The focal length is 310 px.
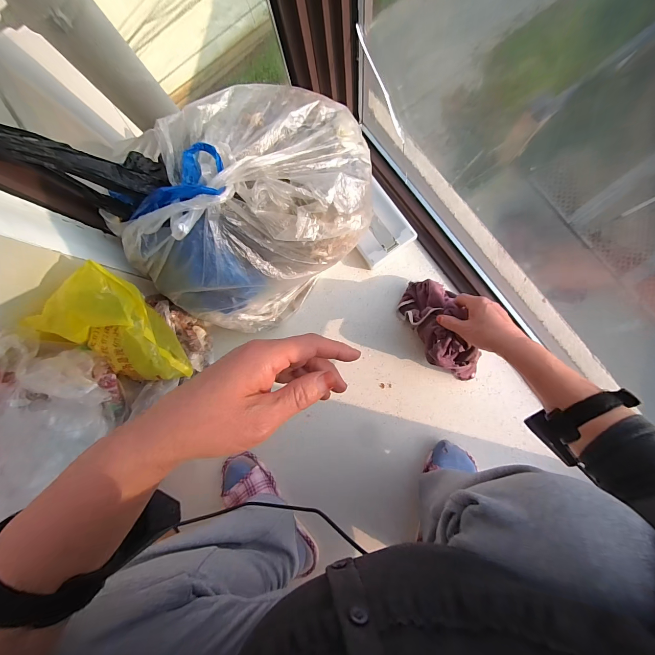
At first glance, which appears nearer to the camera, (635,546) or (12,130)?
(635,546)

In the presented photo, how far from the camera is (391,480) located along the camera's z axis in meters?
0.595

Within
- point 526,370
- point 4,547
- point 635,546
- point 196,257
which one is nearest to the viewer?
point 4,547

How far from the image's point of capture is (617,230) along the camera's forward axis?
0.547 m

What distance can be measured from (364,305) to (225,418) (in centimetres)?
46.7

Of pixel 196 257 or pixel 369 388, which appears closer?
pixel 196 257

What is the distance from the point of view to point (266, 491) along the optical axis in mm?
580

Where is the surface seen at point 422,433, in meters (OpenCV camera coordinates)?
(0.186, 0.206, 0.596)

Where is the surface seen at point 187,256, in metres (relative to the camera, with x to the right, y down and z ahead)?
(-0.199, -0.101, 0.435)

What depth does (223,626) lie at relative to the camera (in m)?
0.292

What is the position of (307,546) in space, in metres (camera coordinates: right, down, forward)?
(-0.037, 0.417, 0.582)

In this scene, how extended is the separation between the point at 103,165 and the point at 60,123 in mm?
507

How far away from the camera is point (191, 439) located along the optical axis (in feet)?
0.591

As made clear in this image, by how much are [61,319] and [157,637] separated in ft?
1.215

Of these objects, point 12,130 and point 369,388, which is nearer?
point 12,130

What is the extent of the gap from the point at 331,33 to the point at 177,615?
692 mm

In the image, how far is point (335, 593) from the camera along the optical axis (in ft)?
0.726

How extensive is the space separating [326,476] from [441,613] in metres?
0.456

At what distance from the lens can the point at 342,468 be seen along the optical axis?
623 mm

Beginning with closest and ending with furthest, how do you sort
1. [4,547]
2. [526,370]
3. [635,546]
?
[4,547]
[635,546]
[526,370]

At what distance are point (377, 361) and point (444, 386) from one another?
0.136 m

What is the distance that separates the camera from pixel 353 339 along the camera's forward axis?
620mm

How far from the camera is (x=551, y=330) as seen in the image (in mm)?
595
